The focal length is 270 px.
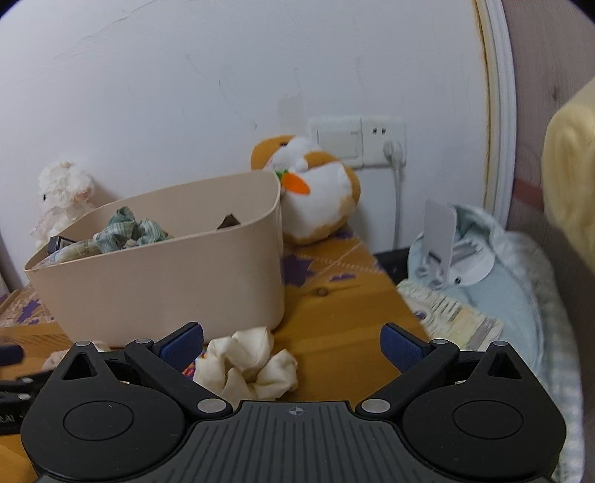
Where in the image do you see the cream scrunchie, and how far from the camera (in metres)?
(248, 365), 0.181 metres

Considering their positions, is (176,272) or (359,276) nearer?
(176,272)

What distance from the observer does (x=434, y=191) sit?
504mm

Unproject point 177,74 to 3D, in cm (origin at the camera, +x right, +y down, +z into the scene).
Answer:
(-19.1, -30.5, 34.8)

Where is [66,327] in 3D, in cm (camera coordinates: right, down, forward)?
(-26.4, 7.6, 23.4)

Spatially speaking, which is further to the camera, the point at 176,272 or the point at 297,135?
the point at 297,135

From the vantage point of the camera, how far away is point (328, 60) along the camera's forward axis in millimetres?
368

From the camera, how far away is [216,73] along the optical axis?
1.176ft

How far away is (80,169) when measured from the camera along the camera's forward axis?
1.090 ft

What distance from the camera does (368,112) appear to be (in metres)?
0.42

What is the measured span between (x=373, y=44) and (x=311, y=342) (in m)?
0.48

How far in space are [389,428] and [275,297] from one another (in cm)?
19.6

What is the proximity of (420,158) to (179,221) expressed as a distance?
441 mm

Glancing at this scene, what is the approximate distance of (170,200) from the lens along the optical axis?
1.201ft

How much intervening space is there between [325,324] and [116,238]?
0.767 feet

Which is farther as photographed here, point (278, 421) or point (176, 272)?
point (176, 272)

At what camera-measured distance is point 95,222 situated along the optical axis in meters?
0.34

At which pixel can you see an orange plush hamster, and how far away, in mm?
(320, 197), 363 mm

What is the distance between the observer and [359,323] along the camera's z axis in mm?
259
